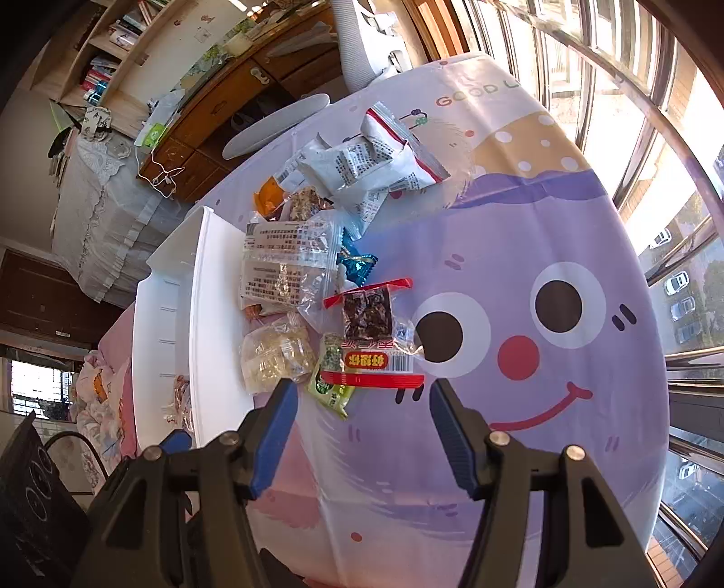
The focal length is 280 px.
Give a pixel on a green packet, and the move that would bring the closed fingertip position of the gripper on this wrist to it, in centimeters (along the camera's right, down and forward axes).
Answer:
(326,391), offset (-3.4, 3.3, 10.4)

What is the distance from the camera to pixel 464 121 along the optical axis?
236 millimetres

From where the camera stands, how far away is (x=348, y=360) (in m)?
0.21

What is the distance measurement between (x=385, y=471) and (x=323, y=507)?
0.09 meters

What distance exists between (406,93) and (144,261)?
184.3 cm

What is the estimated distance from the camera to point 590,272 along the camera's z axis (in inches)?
6.40

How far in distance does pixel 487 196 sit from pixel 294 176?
0.23 metres

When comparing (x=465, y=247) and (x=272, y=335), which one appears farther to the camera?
(x=272, y=335)

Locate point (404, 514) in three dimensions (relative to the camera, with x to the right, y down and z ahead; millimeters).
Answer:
(36, 179, 195)

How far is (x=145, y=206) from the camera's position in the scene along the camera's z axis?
3.472ft

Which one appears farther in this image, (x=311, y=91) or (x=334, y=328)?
(x=311, y=91)

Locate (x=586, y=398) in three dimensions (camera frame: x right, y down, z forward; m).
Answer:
(0.166, 0.065, 0.150)

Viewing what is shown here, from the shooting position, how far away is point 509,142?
8.23 inches

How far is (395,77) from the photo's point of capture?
299 millimetres

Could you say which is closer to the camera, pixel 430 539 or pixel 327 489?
pixel 430 539

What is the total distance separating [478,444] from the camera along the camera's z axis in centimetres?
7.3

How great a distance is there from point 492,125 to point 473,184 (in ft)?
0.29

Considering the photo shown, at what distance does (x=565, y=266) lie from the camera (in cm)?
17.4

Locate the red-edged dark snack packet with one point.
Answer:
[368,334]
